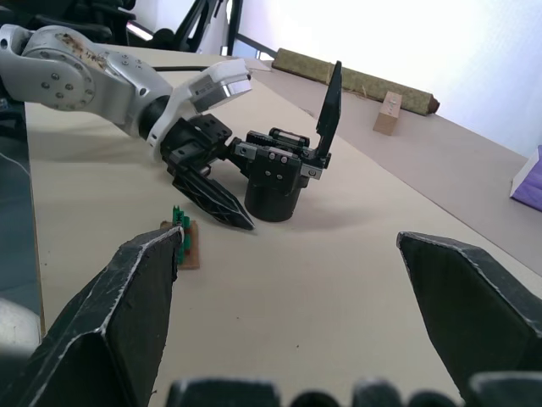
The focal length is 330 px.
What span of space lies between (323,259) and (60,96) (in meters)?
0.258

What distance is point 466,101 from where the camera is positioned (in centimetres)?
89.3

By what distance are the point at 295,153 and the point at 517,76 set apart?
0.834m

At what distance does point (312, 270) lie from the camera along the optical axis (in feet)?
0.830

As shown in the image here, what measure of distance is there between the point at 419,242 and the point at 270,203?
195 mm

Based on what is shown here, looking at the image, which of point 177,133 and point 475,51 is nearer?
point 177,133

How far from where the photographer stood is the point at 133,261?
0.071 meters

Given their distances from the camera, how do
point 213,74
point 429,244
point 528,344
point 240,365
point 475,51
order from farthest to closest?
point 475,51 > point 213,74 > point 240,365 > point 429,244 > point 528,344

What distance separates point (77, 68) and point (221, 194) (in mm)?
155

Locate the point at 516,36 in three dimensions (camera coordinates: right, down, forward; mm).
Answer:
(582, -398, 810)

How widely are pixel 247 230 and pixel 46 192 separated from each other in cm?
15.9

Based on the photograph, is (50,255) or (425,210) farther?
(425,210)

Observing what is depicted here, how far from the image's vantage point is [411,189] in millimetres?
409

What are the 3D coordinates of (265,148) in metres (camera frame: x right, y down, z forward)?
(-0.008, -0.042, 0.268)

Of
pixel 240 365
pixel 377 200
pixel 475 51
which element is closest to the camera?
pixel 240 365

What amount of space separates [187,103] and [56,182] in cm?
12.3

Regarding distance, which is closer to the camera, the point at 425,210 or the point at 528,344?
the point at 528,344

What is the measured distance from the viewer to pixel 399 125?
2.076ft

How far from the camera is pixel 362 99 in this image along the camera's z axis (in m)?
0.732

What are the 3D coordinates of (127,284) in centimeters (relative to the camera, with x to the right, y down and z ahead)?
(-2.9, 1.6, 6.5)

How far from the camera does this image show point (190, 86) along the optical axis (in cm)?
26.5

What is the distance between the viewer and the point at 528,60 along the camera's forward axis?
31.46 inches

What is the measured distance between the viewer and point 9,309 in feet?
1.164
